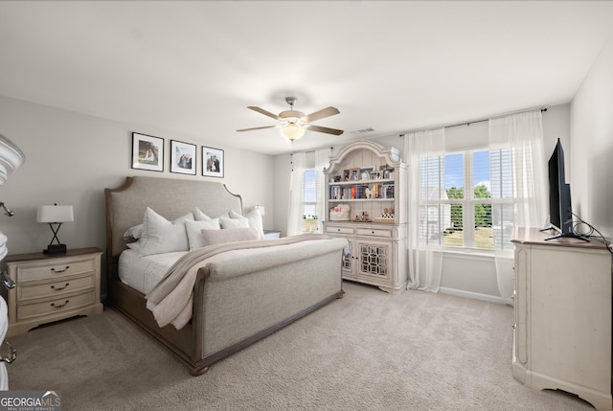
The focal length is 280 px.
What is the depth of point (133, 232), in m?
3.63
